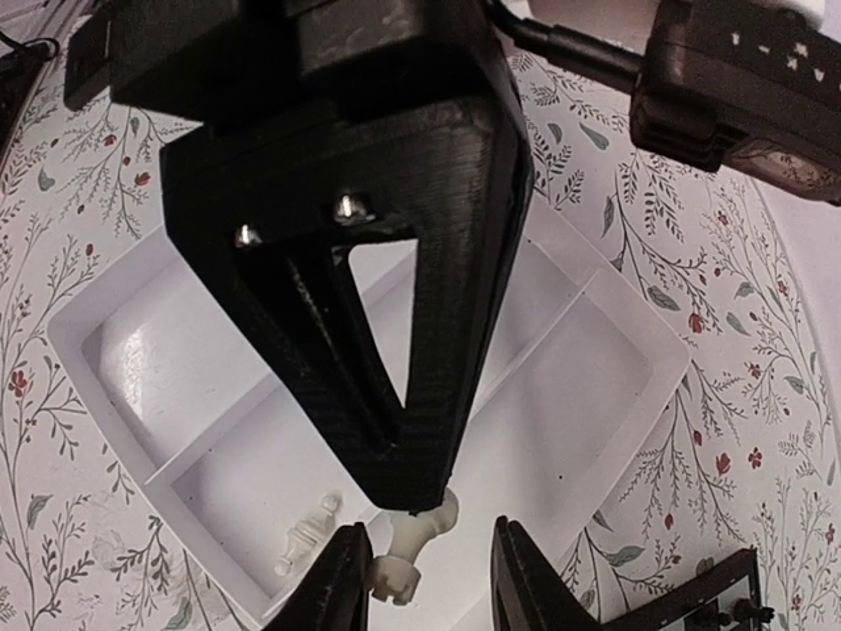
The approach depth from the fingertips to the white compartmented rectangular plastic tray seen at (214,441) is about 3.8 inches.
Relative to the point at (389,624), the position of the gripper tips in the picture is higher.
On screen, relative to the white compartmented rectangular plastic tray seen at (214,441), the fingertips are lower.
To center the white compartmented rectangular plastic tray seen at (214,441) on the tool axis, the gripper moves 4.2 inches left and 2.4 inches down.
